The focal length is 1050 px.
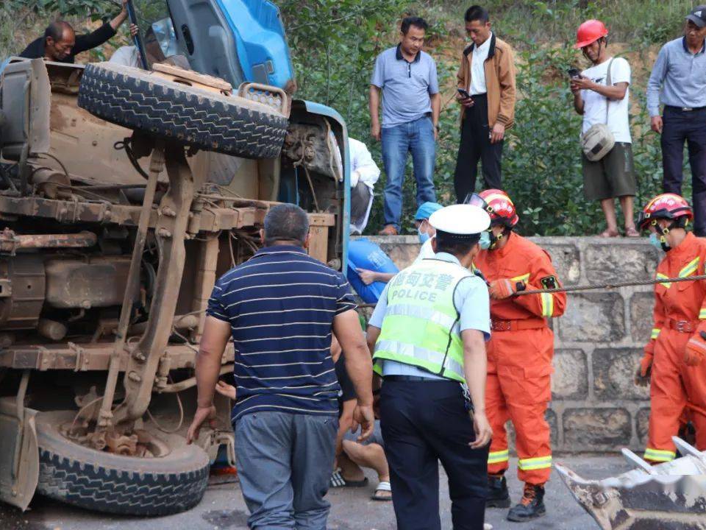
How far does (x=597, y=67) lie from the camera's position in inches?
309

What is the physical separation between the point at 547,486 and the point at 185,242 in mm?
2611

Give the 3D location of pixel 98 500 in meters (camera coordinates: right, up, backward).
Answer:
(-1.23, -1.14, -5.08)

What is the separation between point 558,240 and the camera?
7469mm

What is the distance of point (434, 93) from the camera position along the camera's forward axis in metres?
8.19

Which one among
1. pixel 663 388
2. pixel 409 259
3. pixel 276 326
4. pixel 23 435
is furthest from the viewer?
pixel 409 259

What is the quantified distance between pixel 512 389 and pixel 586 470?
5.62 ft

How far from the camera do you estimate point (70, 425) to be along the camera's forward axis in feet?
17.5

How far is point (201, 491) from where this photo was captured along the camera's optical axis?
216 inches

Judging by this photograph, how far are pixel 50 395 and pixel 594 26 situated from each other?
184 inches

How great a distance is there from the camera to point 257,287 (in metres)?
4.03

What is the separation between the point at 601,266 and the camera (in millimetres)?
7494

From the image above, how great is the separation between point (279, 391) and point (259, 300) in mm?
355

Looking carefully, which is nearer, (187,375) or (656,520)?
(656,520)

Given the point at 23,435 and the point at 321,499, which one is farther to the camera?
the point at 23,435

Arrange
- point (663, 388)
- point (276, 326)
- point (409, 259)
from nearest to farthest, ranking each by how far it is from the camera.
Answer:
point (276, 326) → point (663, 388) → point (409, 259)

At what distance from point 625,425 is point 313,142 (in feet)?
10.1

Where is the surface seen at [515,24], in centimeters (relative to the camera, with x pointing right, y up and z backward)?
(211, 312, -1359)

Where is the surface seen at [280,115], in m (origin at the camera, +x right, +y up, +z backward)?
(-0.36, 0.73, -5.15)

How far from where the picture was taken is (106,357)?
5.25 meters

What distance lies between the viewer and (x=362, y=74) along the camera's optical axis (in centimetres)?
976

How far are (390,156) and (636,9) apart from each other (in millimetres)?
7151

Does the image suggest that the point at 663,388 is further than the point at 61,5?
No
